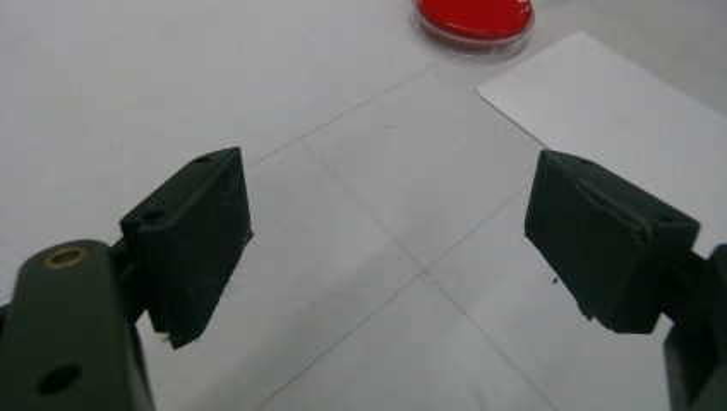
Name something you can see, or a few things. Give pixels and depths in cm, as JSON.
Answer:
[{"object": "dish", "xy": [474, 21], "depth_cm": 23.2}]

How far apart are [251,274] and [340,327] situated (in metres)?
0.04

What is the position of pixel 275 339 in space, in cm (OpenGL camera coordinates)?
(-3.3, -5.0, -13.8)

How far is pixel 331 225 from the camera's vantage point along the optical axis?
165mm

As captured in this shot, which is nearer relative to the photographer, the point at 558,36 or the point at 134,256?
the point at 134,256

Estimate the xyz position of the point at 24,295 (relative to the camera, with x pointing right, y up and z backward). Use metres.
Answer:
(-0.054, -0.014, -0.058)

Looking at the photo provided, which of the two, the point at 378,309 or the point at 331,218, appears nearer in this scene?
the point at 378,309

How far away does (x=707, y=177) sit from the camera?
0.624 feet

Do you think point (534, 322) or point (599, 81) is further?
point (599, 81)

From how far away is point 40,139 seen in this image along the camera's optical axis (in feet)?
0.60

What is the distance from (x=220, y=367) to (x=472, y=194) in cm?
12.9

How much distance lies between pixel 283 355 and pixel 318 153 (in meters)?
0.10

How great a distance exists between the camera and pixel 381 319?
144 millimetres

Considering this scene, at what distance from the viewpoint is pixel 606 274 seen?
0.07 m

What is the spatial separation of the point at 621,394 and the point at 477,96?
15.7 centimetres

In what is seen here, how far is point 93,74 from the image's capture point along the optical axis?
20.9cm

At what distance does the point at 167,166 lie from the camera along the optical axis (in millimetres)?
178

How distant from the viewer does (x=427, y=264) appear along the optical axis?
157 millimetres
